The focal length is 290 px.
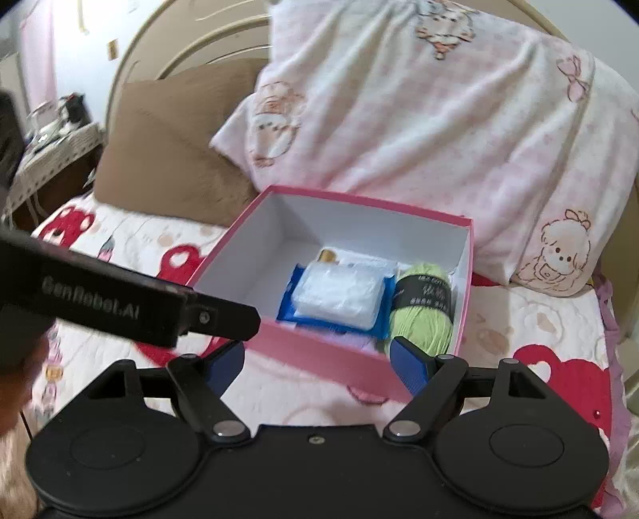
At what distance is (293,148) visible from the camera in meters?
0.44

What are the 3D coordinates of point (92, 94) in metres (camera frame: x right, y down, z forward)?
(-1.129, -0.924, 0.979)

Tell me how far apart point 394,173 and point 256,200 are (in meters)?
0.21

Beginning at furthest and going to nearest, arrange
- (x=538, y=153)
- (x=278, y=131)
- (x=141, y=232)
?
(x=141, y=232) → (x=278, y=131) → (x=538, y=153)

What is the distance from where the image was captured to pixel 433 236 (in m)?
0.39

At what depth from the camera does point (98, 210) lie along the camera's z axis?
692 mm

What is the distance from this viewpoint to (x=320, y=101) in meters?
0.39

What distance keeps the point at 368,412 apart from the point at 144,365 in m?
0.31

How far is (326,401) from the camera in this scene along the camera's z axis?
0.33 metres

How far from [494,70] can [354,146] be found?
25.3 cm

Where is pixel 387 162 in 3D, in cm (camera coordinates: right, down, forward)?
(11.0, -16.8, 41.0)

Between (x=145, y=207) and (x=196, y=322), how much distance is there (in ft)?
2.08

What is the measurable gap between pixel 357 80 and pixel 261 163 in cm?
21.0

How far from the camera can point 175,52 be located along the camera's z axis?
1.927 ft

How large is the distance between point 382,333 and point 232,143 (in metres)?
0.41

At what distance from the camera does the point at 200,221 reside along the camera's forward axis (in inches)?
22.07

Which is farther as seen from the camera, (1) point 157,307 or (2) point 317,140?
(2) point 317,140

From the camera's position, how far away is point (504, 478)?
1.43 inches

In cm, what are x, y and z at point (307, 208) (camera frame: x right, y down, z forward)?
(-1.0, -10.2, 44.9)

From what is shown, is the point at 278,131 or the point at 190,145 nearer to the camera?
the point at 278,131

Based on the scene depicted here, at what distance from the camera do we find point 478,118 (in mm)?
332

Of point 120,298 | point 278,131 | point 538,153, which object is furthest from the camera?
point 278,131

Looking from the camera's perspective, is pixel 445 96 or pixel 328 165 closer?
pixel 445 96
